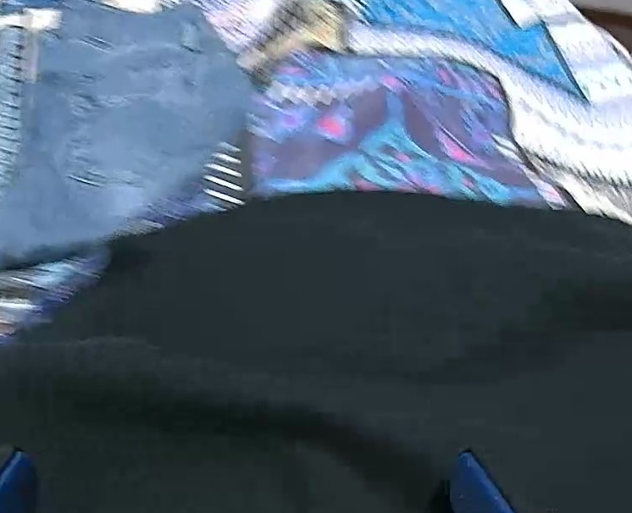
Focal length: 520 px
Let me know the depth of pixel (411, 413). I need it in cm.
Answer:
15.5
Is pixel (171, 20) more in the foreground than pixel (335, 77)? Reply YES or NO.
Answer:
NO.
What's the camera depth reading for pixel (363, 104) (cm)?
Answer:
31.5
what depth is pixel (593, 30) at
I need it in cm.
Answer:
49.7
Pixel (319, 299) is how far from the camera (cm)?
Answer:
19.5
